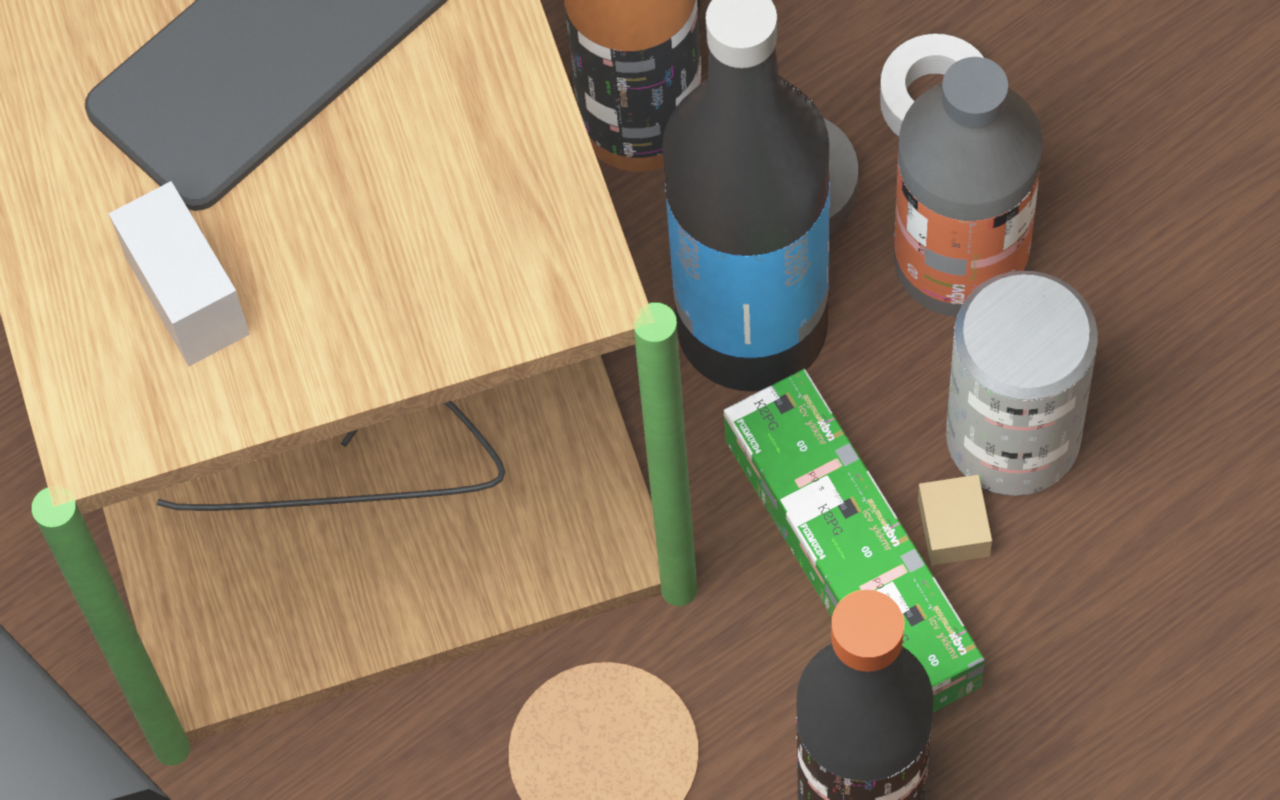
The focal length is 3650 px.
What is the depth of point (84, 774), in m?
1.137
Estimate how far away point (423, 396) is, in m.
1.490
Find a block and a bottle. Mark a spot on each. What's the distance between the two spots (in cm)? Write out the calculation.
Block: at (180, 274), depth ≈ 146.8 cm
Bottle: at (965, 185), depth ≈ 170.5 cm
Difference in the image plane ≈ 34.1 cm
Depth difference = 170.5 − 146.8 = 23.7 cm
Total distance = √(difference in the image plane² + depth difference²) = √(34.1² + 23.7²) = 41.5 cm
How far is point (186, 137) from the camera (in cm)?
153.2
